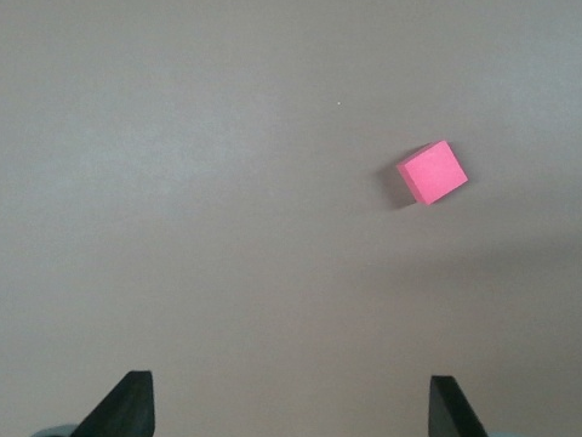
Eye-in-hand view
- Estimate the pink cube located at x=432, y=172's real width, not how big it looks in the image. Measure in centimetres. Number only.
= 6.8
